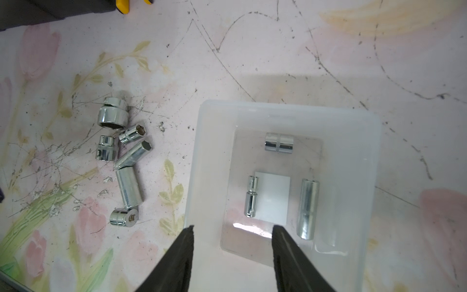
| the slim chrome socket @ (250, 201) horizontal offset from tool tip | Right: 1.9cm |
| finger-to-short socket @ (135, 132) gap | 17.4cm |
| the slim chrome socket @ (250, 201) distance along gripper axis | 6.7cm |
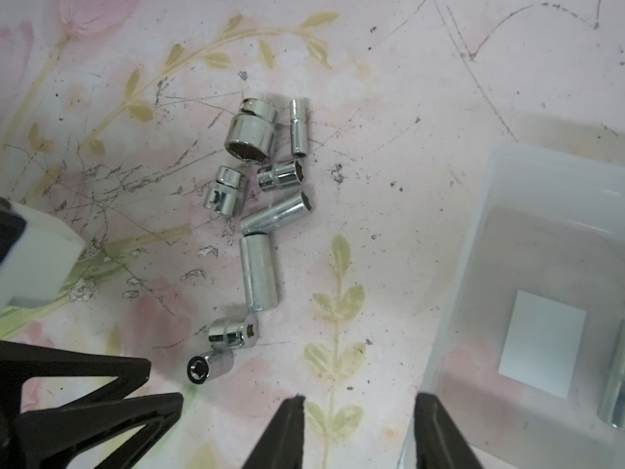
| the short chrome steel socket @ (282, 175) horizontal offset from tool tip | Left: 5.1cm |
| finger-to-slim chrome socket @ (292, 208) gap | 14.5cm |
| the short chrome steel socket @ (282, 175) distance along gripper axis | 15.1cm |
